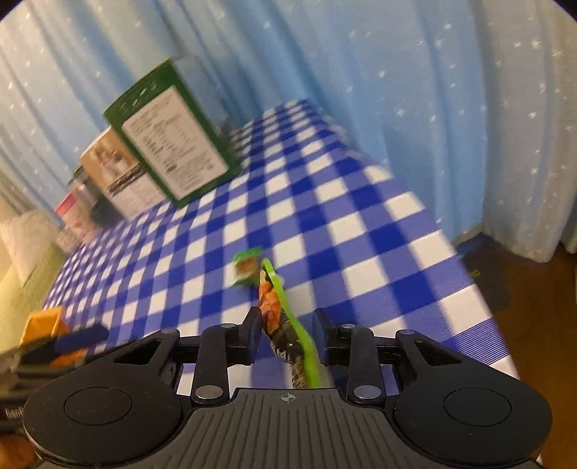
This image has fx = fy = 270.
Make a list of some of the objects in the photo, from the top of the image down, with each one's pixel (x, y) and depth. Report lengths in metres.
green box: [158, 118]; 0.308 m
brown and white box: [119, 176]; 0.438 m
pink container: [72, 213]; 0.535 m

